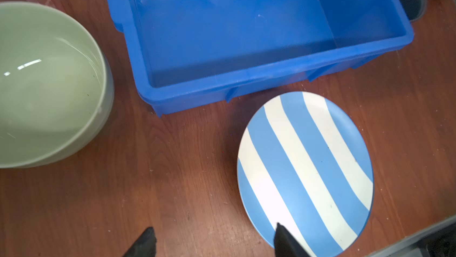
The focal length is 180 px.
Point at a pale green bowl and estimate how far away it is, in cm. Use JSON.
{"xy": [37, 89], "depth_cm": 23.2}
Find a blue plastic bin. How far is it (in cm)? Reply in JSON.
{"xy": [230, 30], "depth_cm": 29.1}
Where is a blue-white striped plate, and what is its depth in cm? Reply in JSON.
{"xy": [304, 168], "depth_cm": 27.2}
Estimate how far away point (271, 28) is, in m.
0.310
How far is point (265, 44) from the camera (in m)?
0.302
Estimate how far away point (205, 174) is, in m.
0.254
